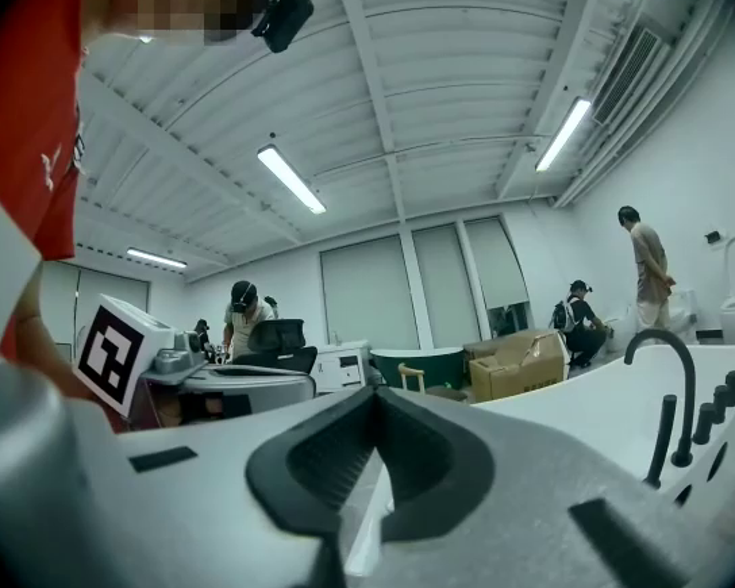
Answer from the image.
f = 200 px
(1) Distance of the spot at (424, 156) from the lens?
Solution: The depth is 218.0 centimetres.
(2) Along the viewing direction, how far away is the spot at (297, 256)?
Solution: That's 387.0 centimetres.
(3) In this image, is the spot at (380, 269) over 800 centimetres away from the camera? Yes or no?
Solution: no
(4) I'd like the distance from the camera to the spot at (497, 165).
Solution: The spot at (497, 165) sits about 232.2 centimetres away.
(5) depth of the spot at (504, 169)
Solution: Roughly 235.8 centimetres from the viewpoint.
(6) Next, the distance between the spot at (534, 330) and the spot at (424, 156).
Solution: They're about 238.2 centimetres apart.
